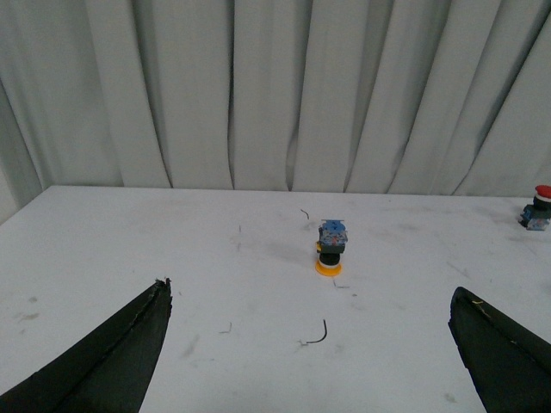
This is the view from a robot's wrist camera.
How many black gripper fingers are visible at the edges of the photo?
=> There are two black gripper fingers visible.
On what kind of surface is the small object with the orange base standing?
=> A white tabletop
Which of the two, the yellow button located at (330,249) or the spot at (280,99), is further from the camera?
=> spot at (280,99)
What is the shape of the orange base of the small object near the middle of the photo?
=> Round, like a disc
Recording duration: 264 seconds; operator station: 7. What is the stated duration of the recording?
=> 264 seconds
